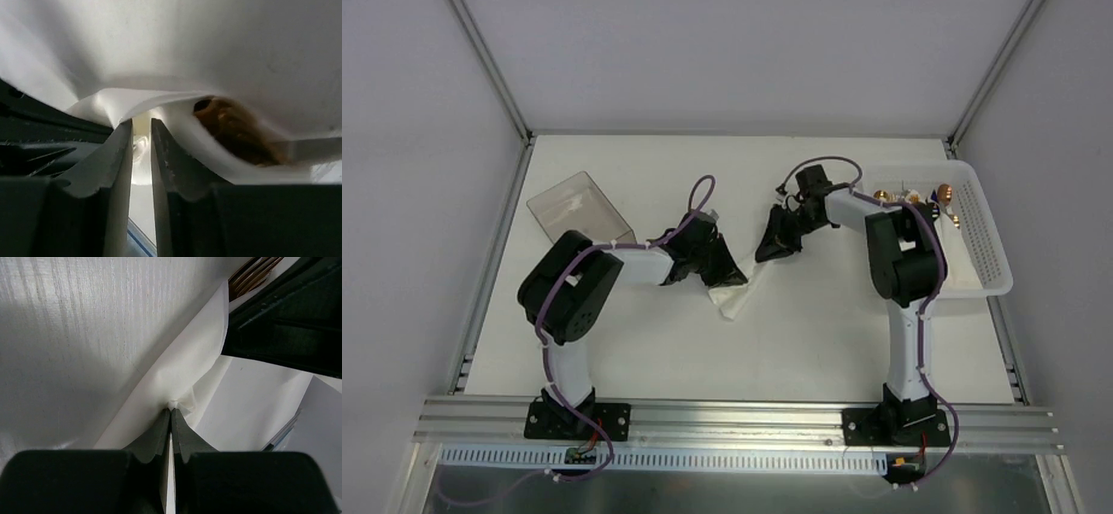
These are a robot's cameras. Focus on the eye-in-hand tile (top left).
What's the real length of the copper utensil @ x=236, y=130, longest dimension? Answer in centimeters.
Approx. 3.4 cm
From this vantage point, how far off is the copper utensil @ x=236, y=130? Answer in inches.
Approx. 4.4 in
